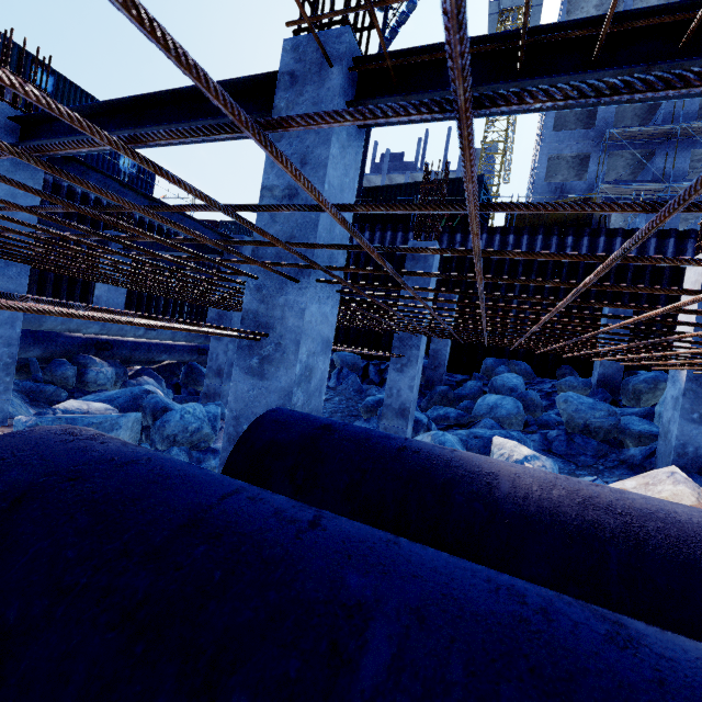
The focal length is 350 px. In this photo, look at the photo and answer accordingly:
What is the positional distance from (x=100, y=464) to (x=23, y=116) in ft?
20.5

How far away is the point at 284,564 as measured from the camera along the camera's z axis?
550 millimetres

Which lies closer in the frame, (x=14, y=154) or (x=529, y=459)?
(x=14, y=154)

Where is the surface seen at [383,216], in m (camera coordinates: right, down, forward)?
(1.61, -6.69, 17.48)

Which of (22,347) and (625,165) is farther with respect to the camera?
(625,165)

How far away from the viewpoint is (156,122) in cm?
386

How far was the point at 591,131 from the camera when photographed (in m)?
26.7

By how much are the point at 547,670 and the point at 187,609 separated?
1.55 feet

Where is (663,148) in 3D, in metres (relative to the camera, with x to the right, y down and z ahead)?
(22.24, -14.42, 25.02)

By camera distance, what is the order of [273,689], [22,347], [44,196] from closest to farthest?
[273,689], [44,196], [22,347]

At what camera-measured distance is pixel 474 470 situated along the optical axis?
1.23 m

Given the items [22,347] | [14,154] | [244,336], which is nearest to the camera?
[14,154]

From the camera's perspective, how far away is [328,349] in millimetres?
3256

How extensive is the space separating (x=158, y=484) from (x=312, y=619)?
436mm

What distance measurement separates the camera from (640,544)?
0.97 meters

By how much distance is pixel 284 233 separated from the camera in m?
2.86

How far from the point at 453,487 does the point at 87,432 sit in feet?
3.64

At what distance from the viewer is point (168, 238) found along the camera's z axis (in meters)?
2.18

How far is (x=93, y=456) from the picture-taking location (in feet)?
2.65

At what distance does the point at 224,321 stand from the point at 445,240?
9.83 m

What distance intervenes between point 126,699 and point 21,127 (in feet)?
23.1

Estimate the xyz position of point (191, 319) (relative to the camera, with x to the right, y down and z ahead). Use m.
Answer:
(-11.45, -2.24, 25.19)

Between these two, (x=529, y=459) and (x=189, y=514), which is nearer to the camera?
(x=189, y=514)
